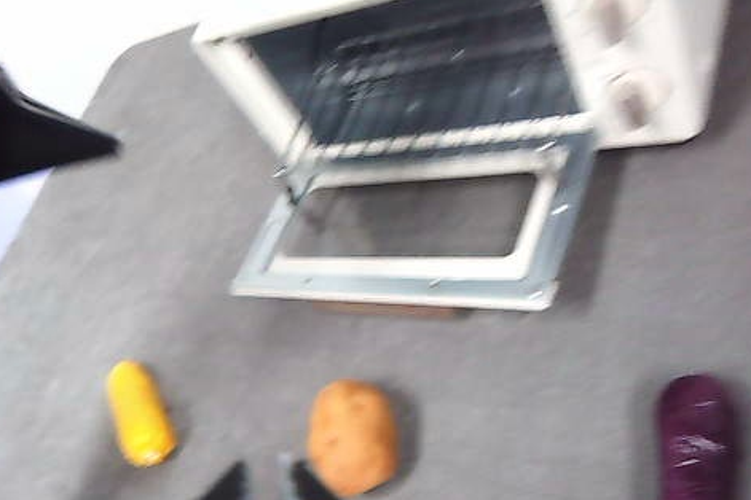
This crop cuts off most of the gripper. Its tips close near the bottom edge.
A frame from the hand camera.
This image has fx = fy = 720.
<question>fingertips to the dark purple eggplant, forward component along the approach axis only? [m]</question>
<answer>Roughly 0.213m</answer>
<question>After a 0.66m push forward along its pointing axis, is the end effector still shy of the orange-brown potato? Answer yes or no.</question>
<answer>No</answer>
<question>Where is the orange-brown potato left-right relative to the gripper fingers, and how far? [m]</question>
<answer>0.056m right</answer>
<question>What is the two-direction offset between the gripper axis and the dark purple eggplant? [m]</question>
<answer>0.223m right, 0.143m down</answer>
